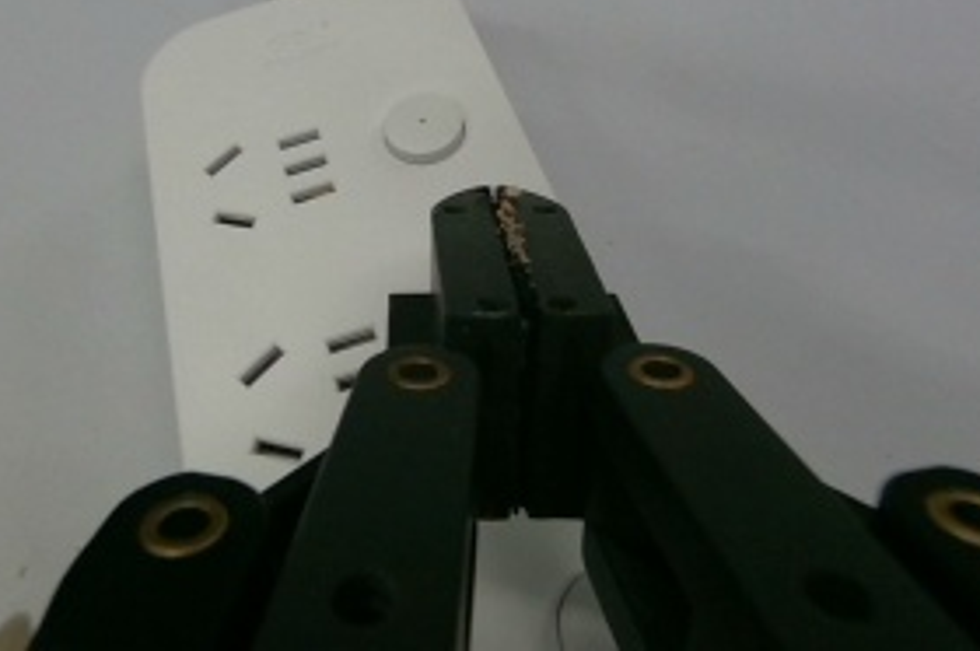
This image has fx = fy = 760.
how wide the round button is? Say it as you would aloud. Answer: Fourteen millimetres
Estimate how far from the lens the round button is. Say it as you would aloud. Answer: One hundred thirty-five millimetres
